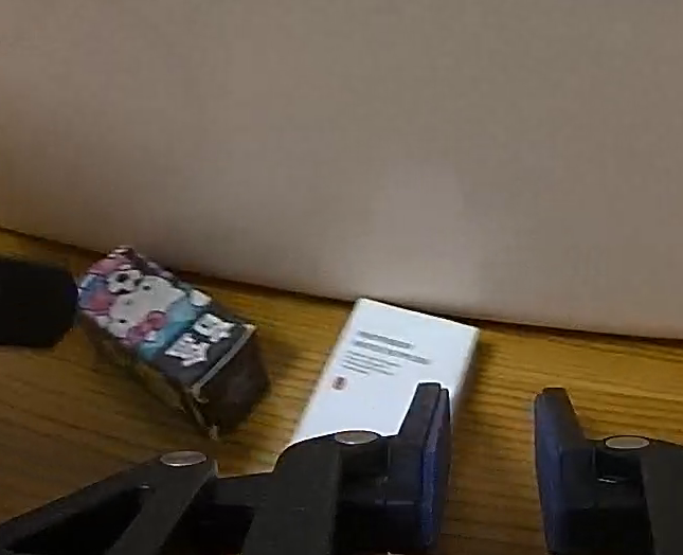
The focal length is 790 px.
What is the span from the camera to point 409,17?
0.139m

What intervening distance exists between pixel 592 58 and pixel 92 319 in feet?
0.447

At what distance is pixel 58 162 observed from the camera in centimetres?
20.6

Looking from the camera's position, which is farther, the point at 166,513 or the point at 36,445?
the point at 36,445

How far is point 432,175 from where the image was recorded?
0.553ft

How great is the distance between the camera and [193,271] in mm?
228

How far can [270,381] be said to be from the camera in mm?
208

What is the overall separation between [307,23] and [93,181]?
0.089 meters

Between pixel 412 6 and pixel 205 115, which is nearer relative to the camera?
pixel 412 6

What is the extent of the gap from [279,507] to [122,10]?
0.115 m

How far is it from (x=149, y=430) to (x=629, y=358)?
5.10 inches

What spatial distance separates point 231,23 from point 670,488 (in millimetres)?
117

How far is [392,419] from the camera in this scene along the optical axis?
0.596 ft

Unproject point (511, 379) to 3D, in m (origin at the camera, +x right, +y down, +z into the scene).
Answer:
(0.044, 0.027, 0.203)

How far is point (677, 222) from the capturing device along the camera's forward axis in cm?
16.3

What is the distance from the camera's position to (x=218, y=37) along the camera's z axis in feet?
0.509

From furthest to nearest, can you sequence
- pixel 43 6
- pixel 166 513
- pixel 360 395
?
1. pixel 360 395
2. pixel 43 6
3. pixel 166 513

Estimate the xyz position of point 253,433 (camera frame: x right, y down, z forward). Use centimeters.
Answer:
(-2.3, 3.9, 19.8)

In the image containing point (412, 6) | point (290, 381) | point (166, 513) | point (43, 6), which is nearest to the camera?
point (166, 513)

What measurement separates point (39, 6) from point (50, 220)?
8.4cm

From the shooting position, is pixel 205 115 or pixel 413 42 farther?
pixel 205 115

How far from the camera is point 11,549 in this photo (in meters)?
0.075

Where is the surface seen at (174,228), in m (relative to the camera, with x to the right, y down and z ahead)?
(-0.046, -0.013, 0.212)
